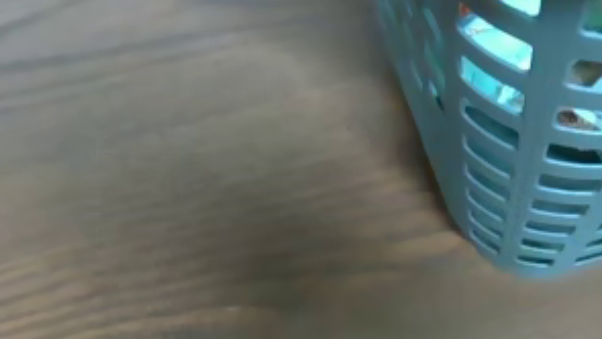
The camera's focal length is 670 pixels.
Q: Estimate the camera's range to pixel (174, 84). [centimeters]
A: 46.4
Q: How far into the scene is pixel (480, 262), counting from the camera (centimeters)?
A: 36.3
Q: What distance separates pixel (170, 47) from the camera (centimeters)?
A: 48.2
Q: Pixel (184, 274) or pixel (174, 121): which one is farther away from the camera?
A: pixel (174, 121)
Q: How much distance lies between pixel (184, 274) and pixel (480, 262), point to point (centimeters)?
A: 17.0
